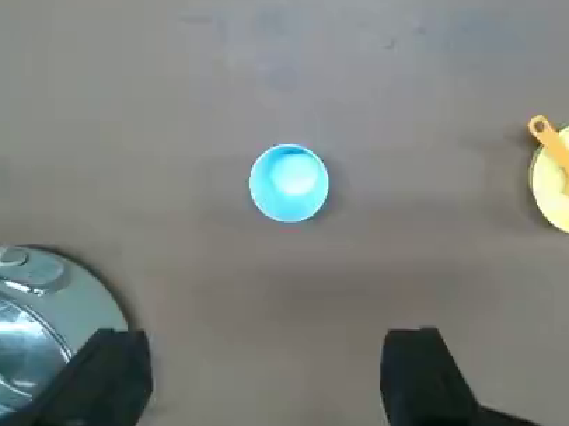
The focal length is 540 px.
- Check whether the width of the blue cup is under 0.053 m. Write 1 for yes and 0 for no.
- 0
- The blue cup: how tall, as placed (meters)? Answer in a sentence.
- It stands 0.049 m high.
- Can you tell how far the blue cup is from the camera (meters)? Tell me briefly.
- Depth: 0.601 m.
